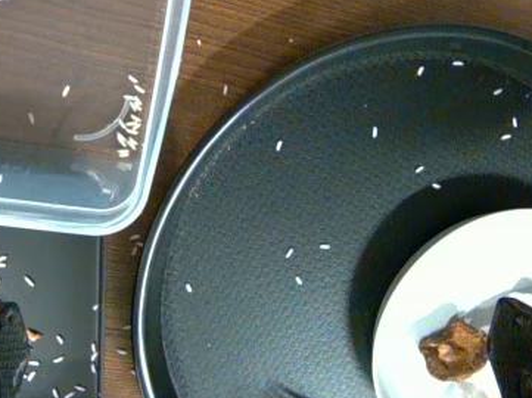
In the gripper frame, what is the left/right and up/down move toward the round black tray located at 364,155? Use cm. 6.4 cm to the right and 5.8 cm down
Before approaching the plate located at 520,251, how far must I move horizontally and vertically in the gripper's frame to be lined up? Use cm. 17.7 cm to the right and 12.8 cm down
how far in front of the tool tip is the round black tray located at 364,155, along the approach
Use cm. 19.8 cm
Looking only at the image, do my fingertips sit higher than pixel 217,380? yes
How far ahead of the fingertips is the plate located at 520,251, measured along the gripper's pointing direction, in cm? 19.4 cm
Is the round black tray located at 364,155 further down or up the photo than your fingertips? up
